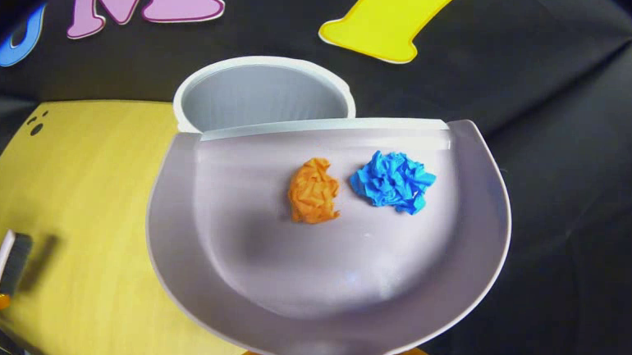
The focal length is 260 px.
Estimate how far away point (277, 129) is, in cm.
17.2
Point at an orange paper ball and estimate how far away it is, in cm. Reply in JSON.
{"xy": [312, 191], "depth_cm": 16.4}
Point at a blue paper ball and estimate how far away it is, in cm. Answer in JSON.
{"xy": [392, 180], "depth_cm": 16.4}
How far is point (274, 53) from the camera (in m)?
0.301
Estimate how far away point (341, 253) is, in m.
0.165
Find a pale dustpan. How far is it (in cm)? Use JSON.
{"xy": [263, 242], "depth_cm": 16.8}
